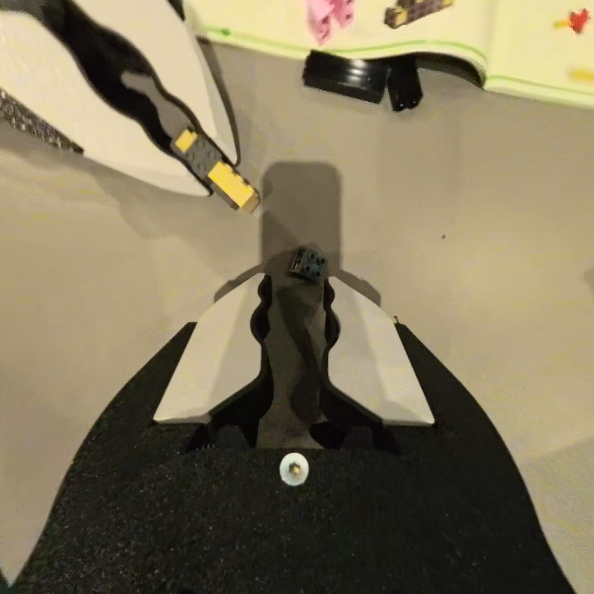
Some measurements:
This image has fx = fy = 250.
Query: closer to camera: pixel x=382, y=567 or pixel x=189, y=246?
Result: pixel x=382, y=567
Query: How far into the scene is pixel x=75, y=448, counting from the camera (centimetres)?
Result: around 14.6 cm
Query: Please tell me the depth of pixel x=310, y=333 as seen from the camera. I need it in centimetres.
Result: around 15.2 cm
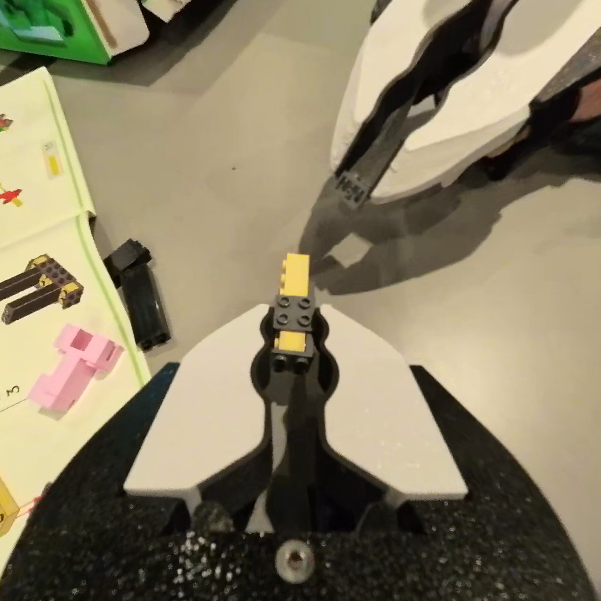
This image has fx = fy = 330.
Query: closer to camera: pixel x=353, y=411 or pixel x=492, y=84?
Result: pixel x=353, y=411
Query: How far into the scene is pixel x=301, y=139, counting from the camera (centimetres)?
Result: around 24.3 cm
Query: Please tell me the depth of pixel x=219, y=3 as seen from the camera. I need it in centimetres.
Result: around 35.8 cm
